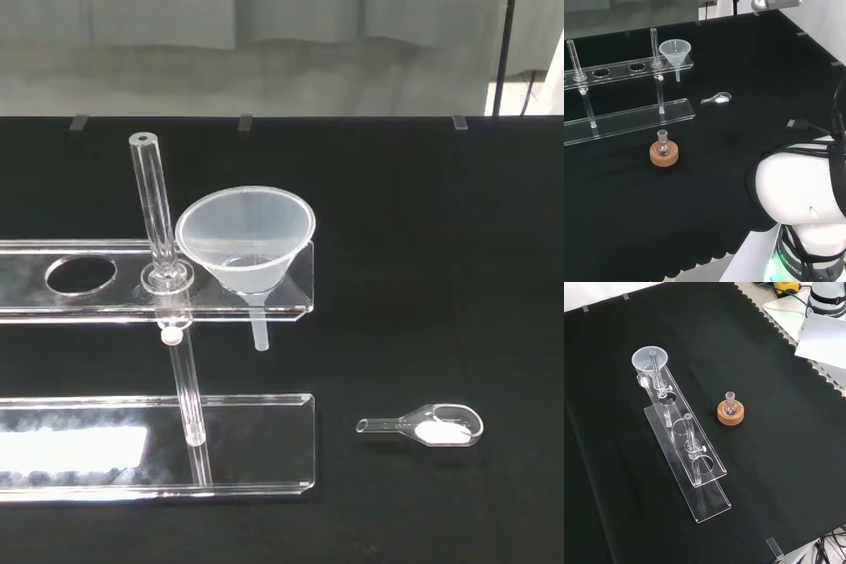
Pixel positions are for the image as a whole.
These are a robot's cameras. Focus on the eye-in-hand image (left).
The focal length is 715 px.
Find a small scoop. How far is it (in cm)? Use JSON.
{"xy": [433, 426], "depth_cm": 60.8}
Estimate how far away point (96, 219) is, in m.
0.846
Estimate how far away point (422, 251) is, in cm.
80.9
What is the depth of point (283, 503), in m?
0.559
